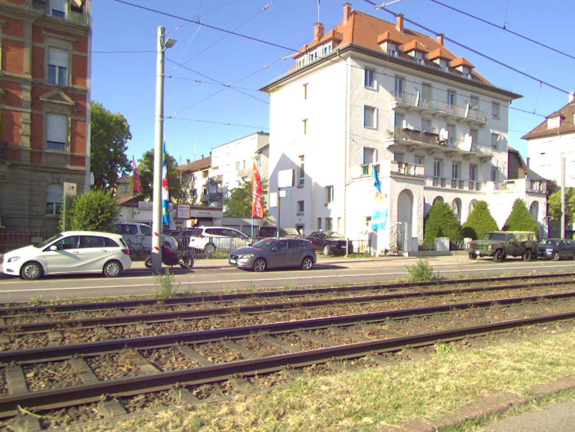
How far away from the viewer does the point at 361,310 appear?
26.2 feet

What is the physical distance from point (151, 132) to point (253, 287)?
956cm

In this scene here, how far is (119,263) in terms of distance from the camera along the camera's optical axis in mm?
16033

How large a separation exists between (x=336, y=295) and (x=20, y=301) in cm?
643

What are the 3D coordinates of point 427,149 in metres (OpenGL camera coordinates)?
(12.85, 5.93, -43.36)

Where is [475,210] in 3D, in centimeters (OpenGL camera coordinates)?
(1607, 45, -4045)

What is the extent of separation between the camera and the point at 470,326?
7286mm

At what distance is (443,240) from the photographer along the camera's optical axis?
35.2m

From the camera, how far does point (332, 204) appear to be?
38843 mm

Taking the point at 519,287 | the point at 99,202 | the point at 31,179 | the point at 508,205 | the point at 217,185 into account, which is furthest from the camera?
the point at 217,185

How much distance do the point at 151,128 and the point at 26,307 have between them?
12.0 meters

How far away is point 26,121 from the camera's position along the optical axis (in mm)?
23428

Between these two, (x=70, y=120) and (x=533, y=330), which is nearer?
(x=533, y=330)

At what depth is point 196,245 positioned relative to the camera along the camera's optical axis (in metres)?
23.3

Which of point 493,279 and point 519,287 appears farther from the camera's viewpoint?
point 493,279

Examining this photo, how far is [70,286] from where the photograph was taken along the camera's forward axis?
12.0 m

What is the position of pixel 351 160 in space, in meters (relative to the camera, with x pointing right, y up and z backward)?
(5.27, 4.43, -38.08)

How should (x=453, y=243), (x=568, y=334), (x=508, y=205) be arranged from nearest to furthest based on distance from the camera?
(x=568, y=334) → (x=453, y=243) → (x=508, y=205)

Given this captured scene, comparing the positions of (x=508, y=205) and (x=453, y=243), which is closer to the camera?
(x=453, y=243)

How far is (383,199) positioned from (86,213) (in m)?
18.6

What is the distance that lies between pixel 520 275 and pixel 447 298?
7.77 metres

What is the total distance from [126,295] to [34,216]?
17.8 m

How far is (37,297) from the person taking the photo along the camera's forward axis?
28.1 feet
